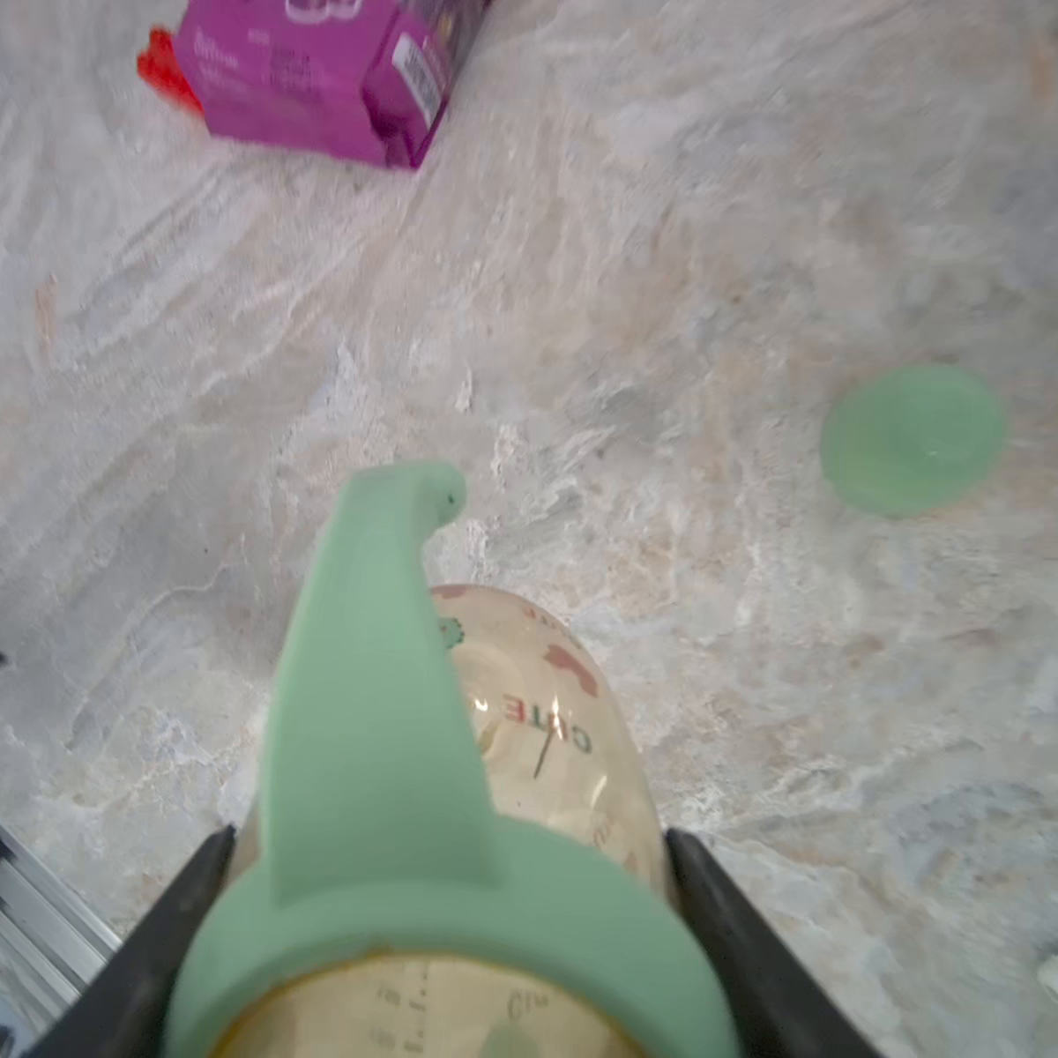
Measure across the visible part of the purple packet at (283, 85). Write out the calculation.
Physical size: about 14.7 cm
Opposite edges: (189, 85), (453, 85)
Apparent size = 453 - 189 = 264 px
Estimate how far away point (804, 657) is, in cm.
27.7
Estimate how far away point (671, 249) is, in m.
0.302
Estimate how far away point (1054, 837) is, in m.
0.250
